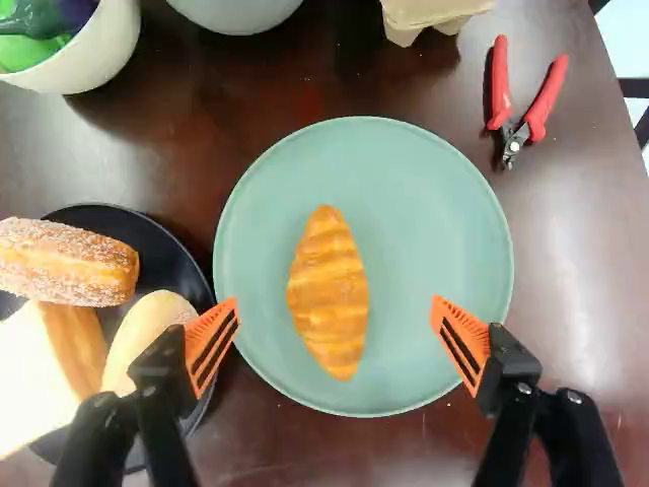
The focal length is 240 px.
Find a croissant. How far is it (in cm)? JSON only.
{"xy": [331, 295], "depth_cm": 18.0}
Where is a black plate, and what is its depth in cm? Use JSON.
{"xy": [174, 245], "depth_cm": 22.5}
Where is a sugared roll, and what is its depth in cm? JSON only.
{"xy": [66, 265], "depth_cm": 18.0}
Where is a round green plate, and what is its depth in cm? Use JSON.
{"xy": [437, 203], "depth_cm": 21.9}
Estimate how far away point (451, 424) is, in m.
0.22
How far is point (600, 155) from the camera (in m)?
0.22
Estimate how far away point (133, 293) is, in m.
0.23
